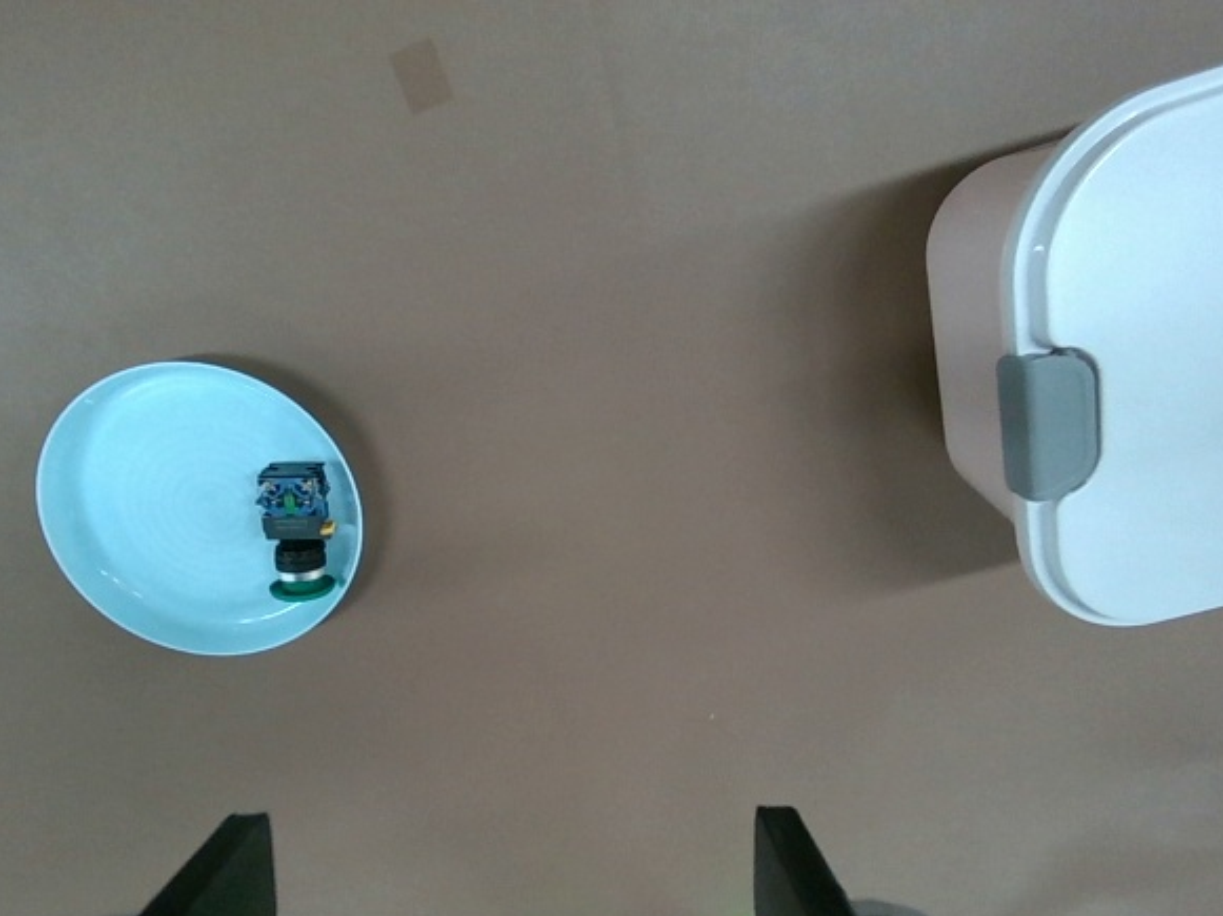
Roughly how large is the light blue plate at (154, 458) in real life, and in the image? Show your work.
Actual span ≈ 18.5 cm
Edges: (49, 433), (349, 583)
Span in the image = √((349 - 49)² + (583 - 433)²) = 335 px
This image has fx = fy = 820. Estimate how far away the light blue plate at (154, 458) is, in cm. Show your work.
Distance from the camera = focal length · actual span / span in the image = 820 · 18.5 / 335 = 45.3 cm
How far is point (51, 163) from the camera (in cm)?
41.8
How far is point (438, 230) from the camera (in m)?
0.441
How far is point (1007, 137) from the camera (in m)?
0.439
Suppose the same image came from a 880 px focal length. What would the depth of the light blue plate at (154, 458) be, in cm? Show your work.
Distance from the camera = focal length · actual span / span in the image = 880 · 18.5 / 335 = 48.6 cm
